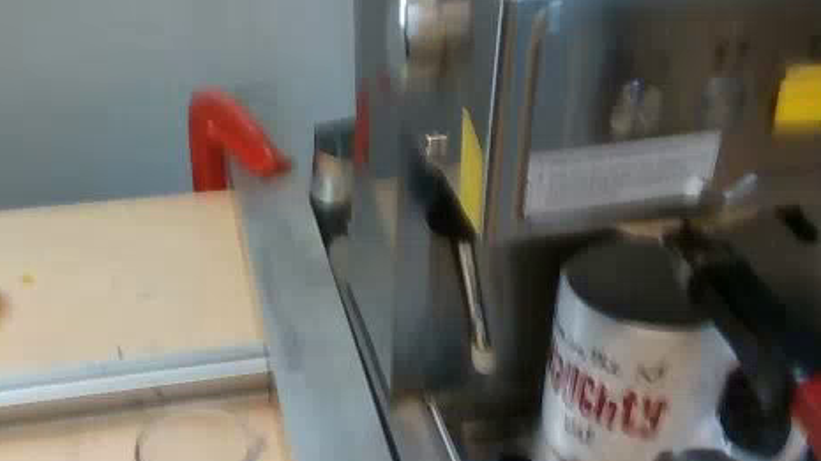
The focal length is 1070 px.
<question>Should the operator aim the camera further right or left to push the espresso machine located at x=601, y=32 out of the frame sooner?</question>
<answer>Left</answer>
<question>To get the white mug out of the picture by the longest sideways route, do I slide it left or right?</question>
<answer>Left</answer>
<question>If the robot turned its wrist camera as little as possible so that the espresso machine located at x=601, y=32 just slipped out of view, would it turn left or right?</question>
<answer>Left</answer>
